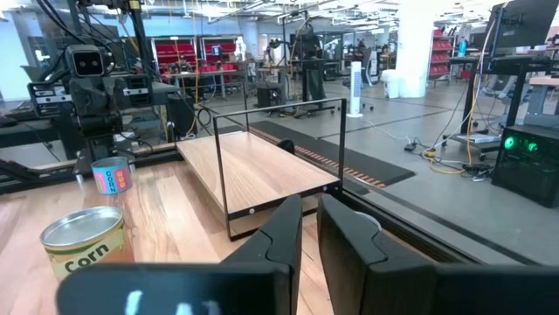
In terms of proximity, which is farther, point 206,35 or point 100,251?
point 206,35

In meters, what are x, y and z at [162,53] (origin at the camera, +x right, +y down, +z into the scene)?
(-1.787, -1.575, 4.226)

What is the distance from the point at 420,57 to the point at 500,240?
354.5cm

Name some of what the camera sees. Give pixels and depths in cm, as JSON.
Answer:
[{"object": "small blue can", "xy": [110, 178], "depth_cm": 57.0}]

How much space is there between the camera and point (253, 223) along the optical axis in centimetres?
44.1

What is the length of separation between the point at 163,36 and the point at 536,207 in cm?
473.5

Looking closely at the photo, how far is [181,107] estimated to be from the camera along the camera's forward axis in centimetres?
241.4

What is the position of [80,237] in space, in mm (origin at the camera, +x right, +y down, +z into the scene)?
(-199, 78, 278)

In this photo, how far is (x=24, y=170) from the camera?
0.611 metres

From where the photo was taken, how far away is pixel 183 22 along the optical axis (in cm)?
430.2

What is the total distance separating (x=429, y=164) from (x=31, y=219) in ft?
9.329

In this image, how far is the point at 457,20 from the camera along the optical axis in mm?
4316

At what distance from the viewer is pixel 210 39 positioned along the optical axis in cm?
443.2

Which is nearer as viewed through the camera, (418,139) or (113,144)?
(113,144)

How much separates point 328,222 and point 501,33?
292.3cm

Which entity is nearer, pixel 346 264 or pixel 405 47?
pixel 346 264

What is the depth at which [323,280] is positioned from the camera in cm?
33.6

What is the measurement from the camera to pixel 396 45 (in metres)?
4.675
